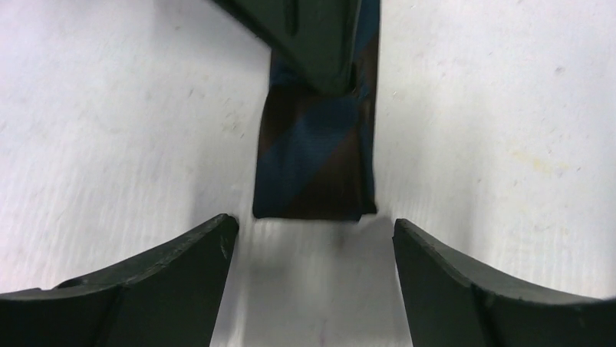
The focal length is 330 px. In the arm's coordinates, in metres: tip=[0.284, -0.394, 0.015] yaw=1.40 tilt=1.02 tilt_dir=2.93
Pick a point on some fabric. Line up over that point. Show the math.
Fabric: at (314, 180)
Where the gripper would land: (311, 224)
Offset right in the image ≈ 0.001 m
Offset up in the image ≈ 0.018 m
Image right, in the arm's axes = (cos(yaw), sin(yaw)) = (cos(1.40), sin(1.40)) = (0.170, 0.985)
Image up, in the arm's axes = (-sin(yaw), cos(yaw)) = (-0.985, 0.170)
Move = offset right * image right + offset up * image up = 0.001 * (0.170, 0.985) + 0.018 * (-0.985, 0.170) = (-0.018, 0.004) m
Target = tip + move = (0.284, -0.394) + (-0.018, 0.004) = (0.266, -0.390) m
Distance to move = sqrt((-0.018)^2 + 0.004^2) = 0.018 m
Lined up already (within 0.02 m)? 0.018 < 0.02, so yes
